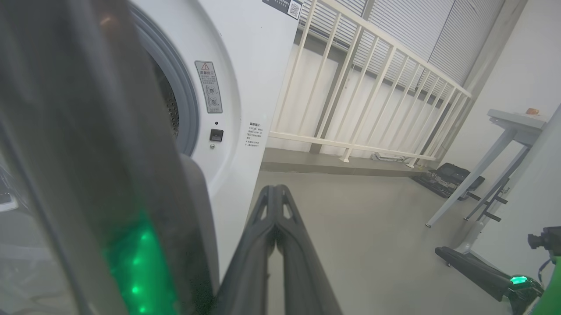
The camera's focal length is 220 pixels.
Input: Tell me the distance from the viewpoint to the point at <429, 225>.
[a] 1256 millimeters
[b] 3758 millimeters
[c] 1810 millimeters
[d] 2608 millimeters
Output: a
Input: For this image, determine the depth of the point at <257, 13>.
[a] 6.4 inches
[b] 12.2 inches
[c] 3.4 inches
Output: b
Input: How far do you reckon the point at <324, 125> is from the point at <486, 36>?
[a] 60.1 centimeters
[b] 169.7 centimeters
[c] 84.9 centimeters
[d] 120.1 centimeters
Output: b
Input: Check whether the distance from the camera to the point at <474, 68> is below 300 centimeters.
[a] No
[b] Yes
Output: b
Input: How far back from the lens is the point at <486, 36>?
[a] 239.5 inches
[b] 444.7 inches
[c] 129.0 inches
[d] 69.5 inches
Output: d
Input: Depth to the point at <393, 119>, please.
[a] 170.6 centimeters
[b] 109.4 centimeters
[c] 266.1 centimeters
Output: a
